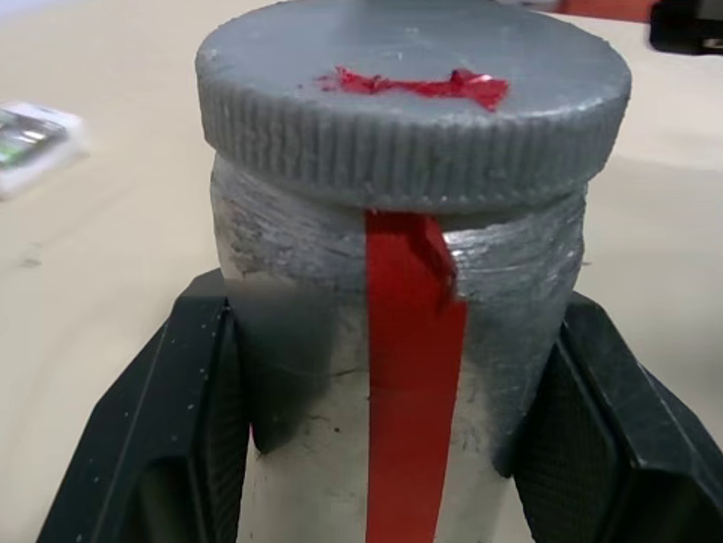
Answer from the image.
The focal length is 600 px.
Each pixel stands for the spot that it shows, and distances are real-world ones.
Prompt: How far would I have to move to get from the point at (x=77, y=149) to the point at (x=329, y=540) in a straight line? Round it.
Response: Approx. 14 in.

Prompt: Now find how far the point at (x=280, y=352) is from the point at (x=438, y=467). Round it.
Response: Approx. 1 in.

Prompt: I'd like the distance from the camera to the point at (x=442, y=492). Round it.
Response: Approx. 3 in.

